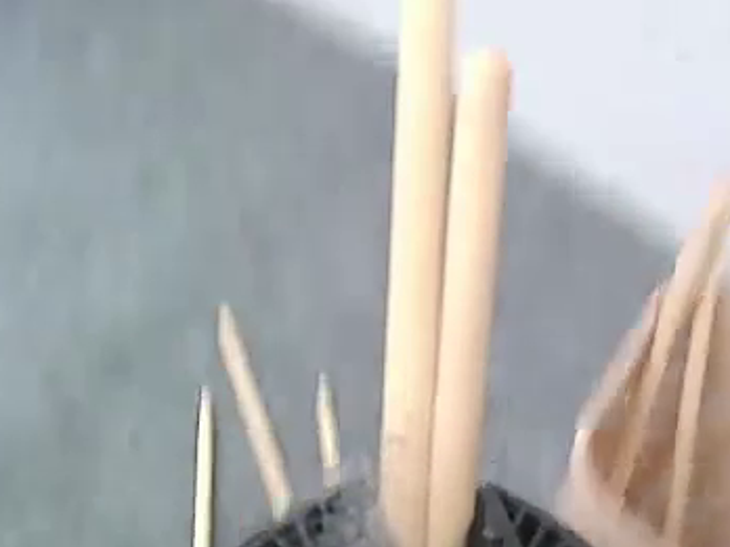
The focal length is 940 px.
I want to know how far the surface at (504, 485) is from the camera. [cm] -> Approximately 36.8 cm.
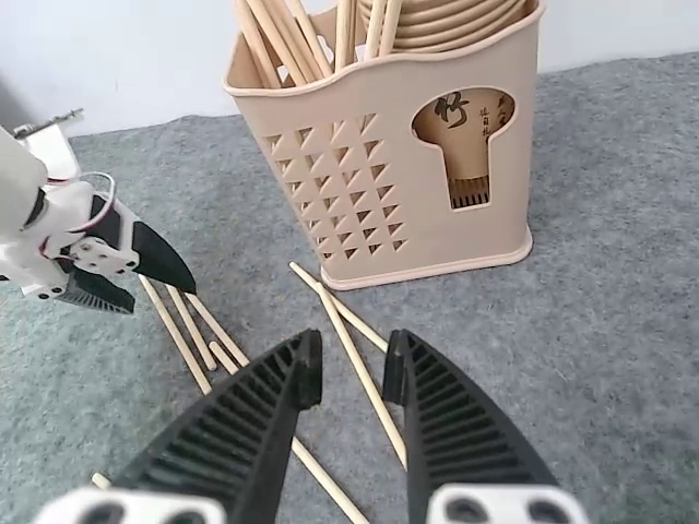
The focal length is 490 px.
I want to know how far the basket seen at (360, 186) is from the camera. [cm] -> Approximately 26.5 cm.
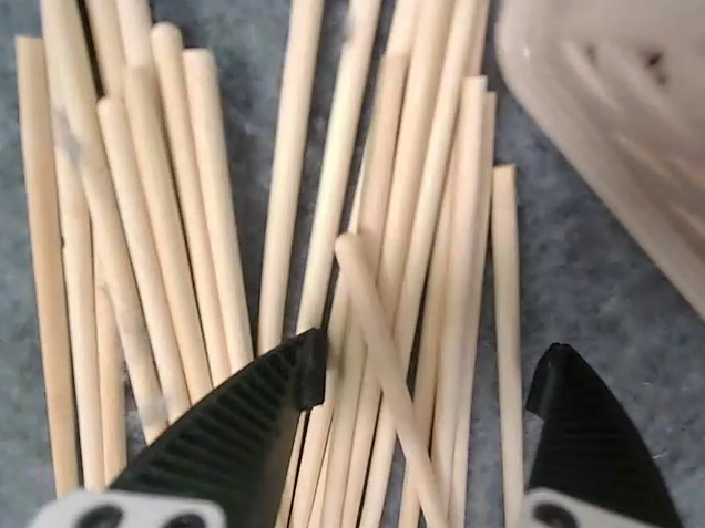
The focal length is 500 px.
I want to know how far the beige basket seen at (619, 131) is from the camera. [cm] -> Approximately 10.0 cm.
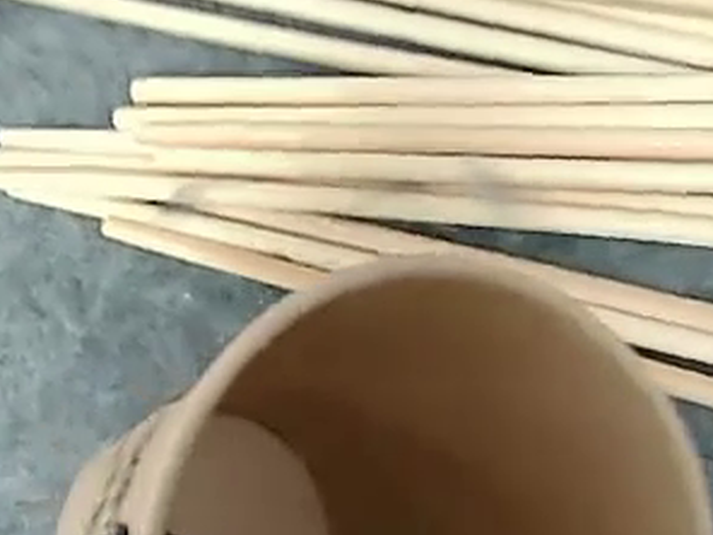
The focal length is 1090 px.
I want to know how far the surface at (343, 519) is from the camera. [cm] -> Approximately 20.3 cm.
